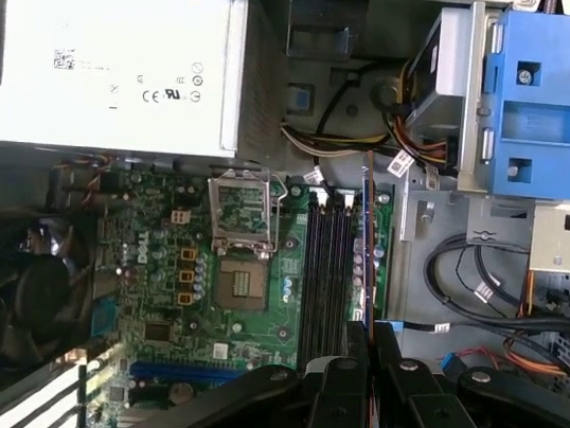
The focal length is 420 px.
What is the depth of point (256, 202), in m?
0.342
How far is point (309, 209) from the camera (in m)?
0.335
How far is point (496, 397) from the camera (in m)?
0.097
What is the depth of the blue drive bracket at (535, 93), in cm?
18.6
